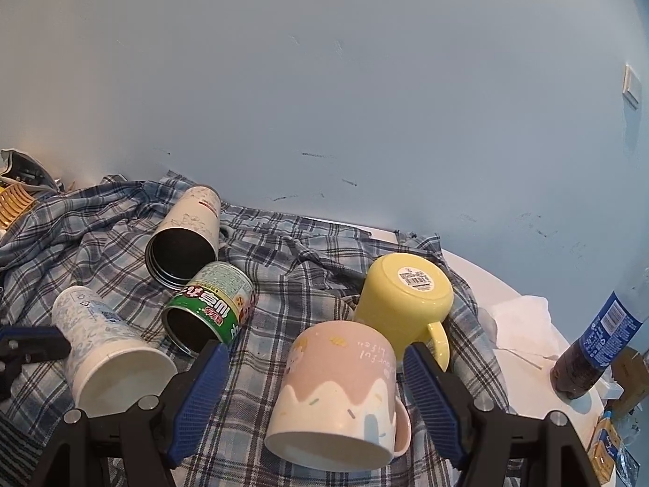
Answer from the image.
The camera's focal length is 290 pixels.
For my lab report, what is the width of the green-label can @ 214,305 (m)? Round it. In reality, the green-label can @ 214,305 is 0.06 m wide.
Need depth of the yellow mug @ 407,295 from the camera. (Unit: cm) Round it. Relative to the camera, the yellow mug @ 407,295 sits at a depth of 22 cm.
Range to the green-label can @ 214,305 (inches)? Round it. The distance from the camera to the green-label can @ 214,305 is 9 in.
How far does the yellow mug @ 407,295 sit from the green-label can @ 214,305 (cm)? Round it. The vector from the green-label can @ 214,305 to the yellow mug @ 407,295 has a length of 16 cm.
